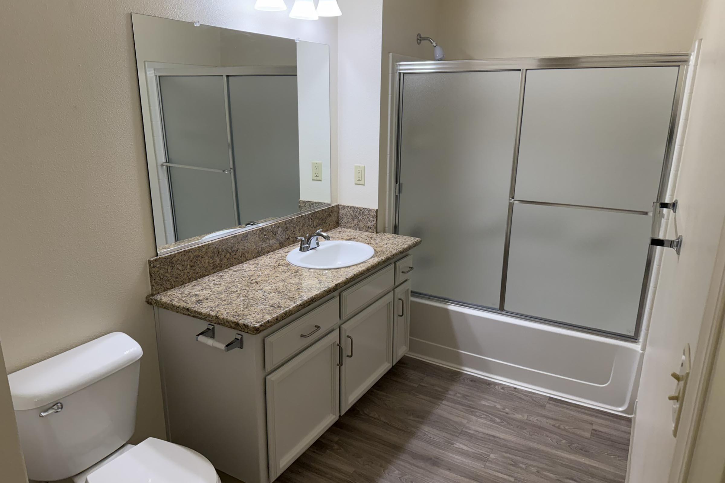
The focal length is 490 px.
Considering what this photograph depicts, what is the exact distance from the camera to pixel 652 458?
1095 millimetres

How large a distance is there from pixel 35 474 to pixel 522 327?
7.54ft

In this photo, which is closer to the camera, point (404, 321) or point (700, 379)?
point (700, 379)

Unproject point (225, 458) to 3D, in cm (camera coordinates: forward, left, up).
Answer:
(195, 54, -86)

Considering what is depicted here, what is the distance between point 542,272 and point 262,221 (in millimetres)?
1533

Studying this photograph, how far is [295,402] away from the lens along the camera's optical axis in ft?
6.46

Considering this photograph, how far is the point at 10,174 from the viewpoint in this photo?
1.43 meters

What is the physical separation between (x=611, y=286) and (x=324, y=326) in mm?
1527

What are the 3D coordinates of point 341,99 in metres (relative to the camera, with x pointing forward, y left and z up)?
(2.83, 0.12, 0.82)

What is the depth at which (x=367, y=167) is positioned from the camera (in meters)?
2.84

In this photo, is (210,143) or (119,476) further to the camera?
(210,143)

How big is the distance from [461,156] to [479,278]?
2.35 ft

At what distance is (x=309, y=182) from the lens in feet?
8.91

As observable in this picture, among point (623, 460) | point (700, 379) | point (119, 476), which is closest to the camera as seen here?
point (700, 379)

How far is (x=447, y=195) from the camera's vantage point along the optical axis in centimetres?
288

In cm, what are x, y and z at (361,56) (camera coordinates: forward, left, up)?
(271, 0, 102)

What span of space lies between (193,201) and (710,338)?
1848 mm

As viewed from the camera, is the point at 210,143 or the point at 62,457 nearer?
the point at 62,457

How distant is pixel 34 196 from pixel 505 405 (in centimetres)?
234

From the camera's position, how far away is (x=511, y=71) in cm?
257

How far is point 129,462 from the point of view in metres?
1.56

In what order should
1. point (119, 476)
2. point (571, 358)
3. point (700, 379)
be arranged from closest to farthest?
point (700, 379) < point (119, 476) < point (571, 358)

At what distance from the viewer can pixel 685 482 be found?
0.60m
